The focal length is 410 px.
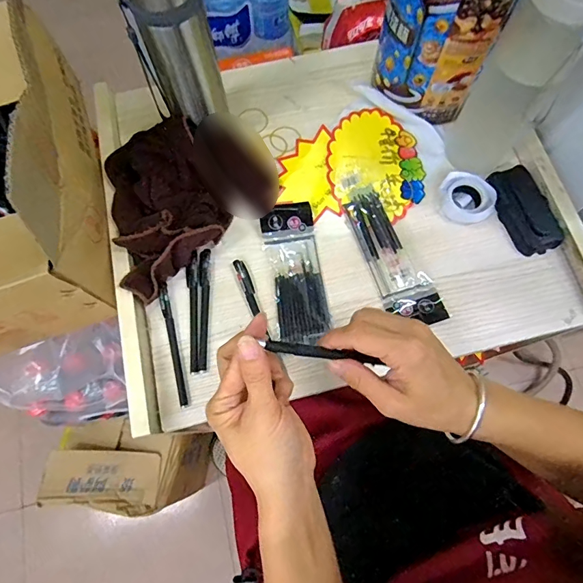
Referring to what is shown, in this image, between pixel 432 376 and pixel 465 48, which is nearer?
pixel 432 376

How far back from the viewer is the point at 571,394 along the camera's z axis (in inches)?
42.56

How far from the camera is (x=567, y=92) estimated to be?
0.459 metres

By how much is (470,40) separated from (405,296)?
267 millimetres

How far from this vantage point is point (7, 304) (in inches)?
15.48

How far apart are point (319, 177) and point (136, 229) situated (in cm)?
22.7

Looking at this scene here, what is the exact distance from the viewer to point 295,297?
1.554 ft

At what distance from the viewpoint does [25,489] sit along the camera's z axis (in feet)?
3.397

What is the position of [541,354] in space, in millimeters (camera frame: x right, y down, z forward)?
(648, 163, 1073)

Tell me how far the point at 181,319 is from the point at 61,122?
23.9 centimetres

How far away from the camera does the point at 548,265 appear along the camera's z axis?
47.8cm

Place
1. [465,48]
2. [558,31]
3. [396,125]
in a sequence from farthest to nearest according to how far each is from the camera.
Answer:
[396,125] > [465,48] > [558,31]

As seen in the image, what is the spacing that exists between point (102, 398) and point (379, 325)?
493mm

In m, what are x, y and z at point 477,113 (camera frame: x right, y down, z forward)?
(0.222, -0.212, 0.494)

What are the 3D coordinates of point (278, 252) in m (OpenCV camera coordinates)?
(-0.016, -0.045, 0.486)

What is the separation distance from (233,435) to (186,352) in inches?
7.41

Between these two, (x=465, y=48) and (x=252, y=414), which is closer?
(x=252, y=414)

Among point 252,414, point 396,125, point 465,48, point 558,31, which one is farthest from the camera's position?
point 396,125

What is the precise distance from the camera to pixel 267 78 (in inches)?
21.89

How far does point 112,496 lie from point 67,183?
0.588 m

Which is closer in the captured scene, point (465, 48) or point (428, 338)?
point (428, 338)

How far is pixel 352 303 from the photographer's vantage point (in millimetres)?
468

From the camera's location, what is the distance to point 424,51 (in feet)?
1.444
